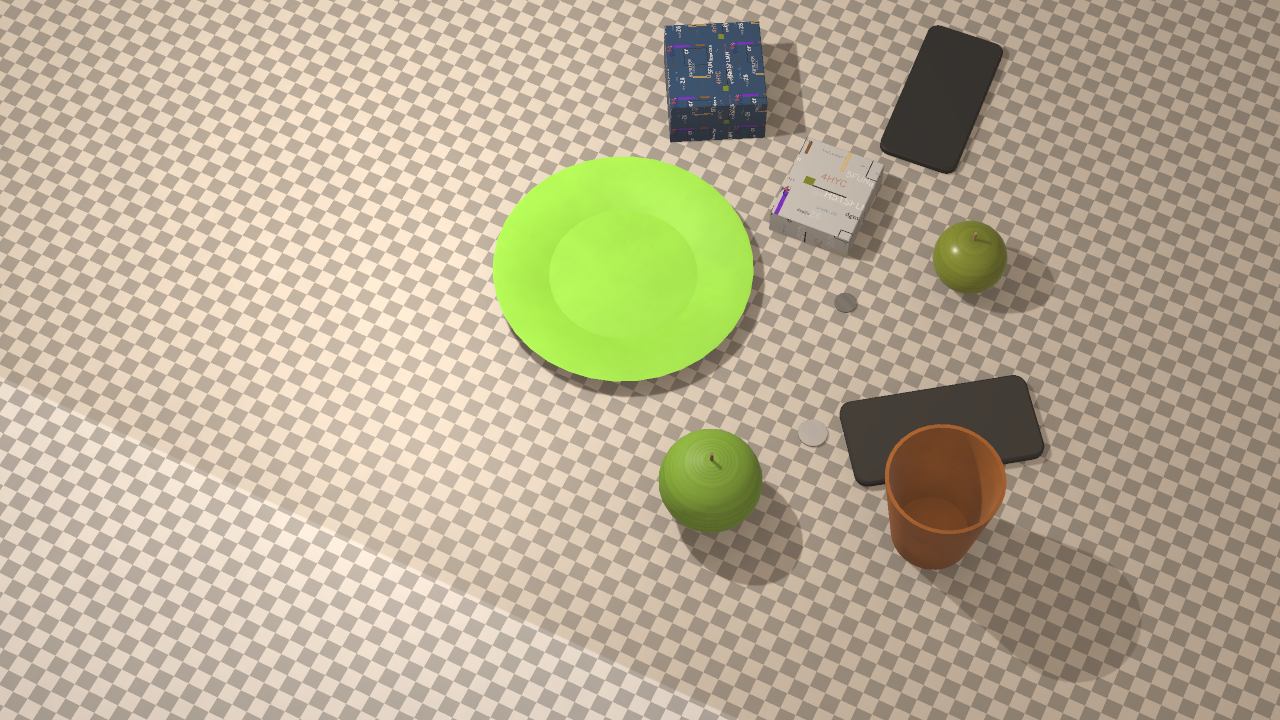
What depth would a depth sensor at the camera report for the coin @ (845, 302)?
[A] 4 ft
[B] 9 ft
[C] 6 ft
[C] 6 ft

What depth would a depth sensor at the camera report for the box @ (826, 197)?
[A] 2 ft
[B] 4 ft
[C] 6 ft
[C] 6 ft

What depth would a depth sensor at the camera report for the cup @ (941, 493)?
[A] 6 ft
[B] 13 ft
[A] 6 ft

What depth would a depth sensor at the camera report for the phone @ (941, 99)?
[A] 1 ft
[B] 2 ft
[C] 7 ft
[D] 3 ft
[C] 7 ft

